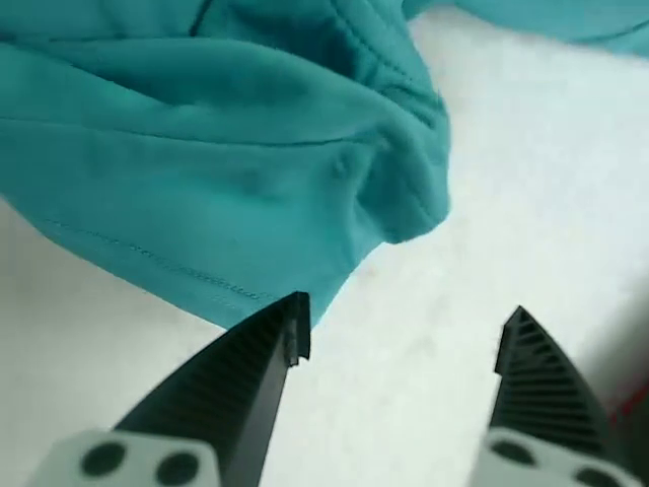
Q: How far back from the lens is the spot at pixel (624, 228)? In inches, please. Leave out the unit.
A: 6.5
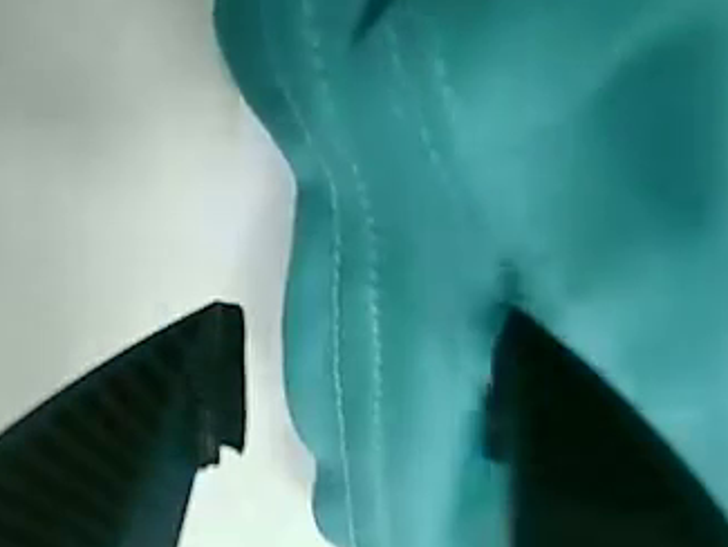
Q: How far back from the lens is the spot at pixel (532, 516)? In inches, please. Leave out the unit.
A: 3.7
